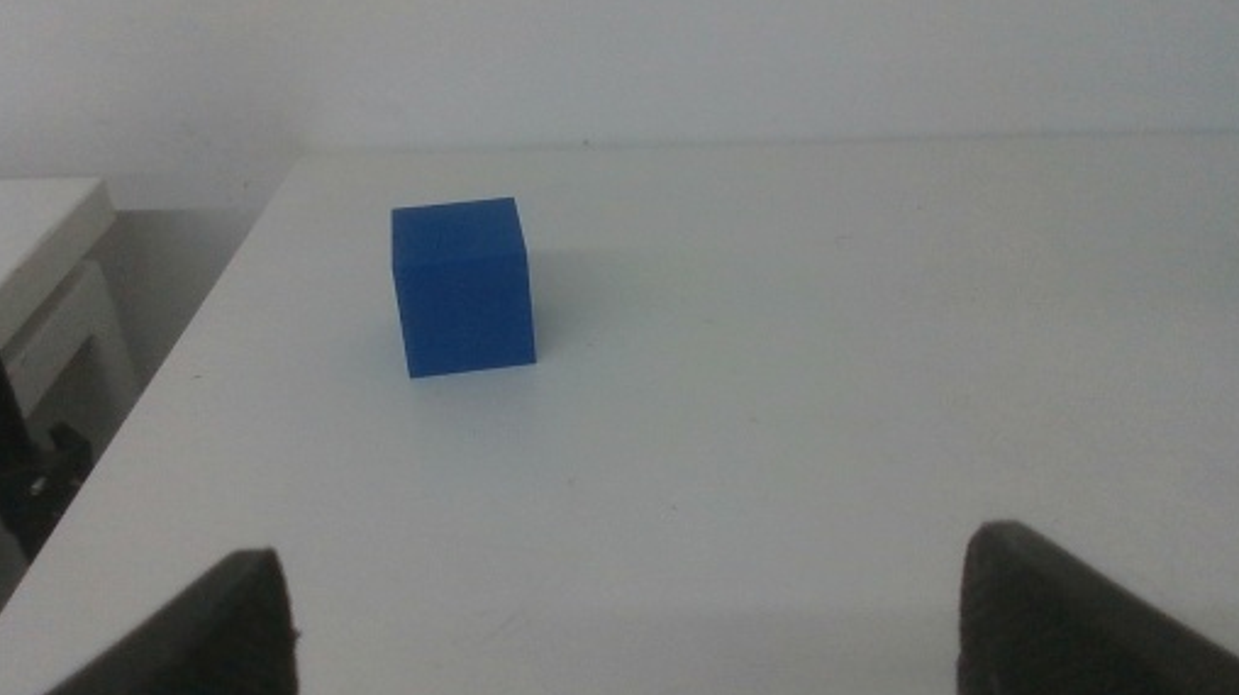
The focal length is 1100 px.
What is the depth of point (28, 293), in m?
0.543
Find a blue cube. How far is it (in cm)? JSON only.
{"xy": [462, 259], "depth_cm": 42.1}
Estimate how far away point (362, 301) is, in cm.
51.0
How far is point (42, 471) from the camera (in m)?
0.485
